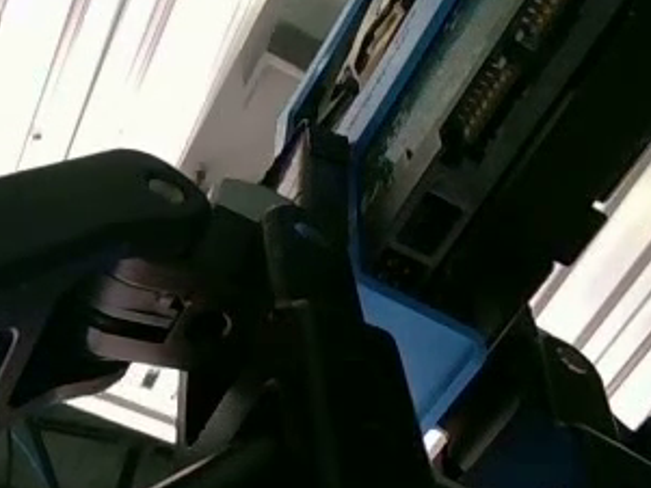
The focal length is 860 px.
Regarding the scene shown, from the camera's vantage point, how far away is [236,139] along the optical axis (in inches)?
18.97

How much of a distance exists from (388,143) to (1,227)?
0.079 m

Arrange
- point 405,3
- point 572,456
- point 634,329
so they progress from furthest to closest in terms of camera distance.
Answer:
point 634,329, point 405,3, point 572,456

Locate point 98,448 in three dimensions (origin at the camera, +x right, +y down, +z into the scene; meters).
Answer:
(-0.435, 0.392, 1.639)

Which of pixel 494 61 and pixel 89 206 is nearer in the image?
pixel 89 206

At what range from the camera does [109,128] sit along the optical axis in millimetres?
489

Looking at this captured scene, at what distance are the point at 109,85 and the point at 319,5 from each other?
4.93 inches

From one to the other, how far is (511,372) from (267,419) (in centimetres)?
5.0

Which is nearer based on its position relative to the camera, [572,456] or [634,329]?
[572,456]

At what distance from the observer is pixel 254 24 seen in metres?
0.455

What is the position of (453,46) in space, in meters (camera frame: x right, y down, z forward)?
(0.021, -0.033, 0.143)

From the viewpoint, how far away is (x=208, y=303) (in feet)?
0.381

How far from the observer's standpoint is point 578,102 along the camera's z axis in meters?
0.122

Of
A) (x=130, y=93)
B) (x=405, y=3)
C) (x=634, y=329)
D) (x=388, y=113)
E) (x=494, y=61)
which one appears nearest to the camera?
(x=494, y=61)

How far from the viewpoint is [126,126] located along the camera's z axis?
1.602 ft

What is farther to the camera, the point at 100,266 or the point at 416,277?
the point at 416,277

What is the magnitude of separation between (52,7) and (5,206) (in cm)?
39.4

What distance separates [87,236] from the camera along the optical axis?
0.327 ft

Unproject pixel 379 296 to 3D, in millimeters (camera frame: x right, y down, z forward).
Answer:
(8, 8, 129)

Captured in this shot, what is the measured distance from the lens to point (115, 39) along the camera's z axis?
465 millimetres

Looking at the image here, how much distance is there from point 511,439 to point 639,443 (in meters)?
0.020

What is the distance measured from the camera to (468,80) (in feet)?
0.425
